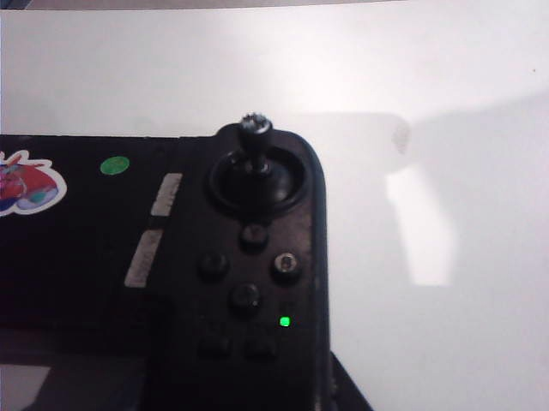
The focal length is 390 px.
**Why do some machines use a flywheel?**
A flywheel stores rotational energy and helps keep the machine's speed steady.

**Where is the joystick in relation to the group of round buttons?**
The joystick is above the group of round buttons on the black device.

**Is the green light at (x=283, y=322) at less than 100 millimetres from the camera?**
yes

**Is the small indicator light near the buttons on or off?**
It is on.

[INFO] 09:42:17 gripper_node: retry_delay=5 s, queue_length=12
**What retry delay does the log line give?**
5 s

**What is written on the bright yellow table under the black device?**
The surface under the black device is white, not bright yellow, and no writing is visible on it.

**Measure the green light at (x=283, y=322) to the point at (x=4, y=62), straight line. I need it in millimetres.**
230

